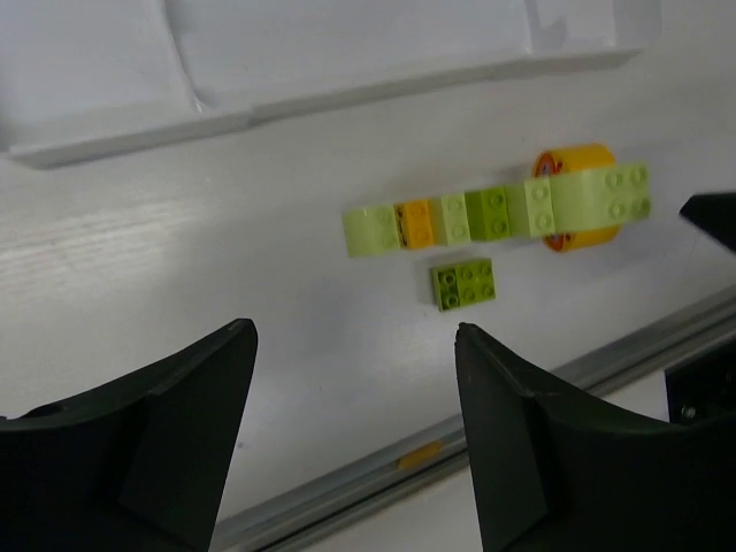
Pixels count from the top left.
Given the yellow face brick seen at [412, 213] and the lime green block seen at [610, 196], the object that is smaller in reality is the yellow face brick.
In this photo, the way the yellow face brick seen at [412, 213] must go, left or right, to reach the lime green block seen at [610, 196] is right.
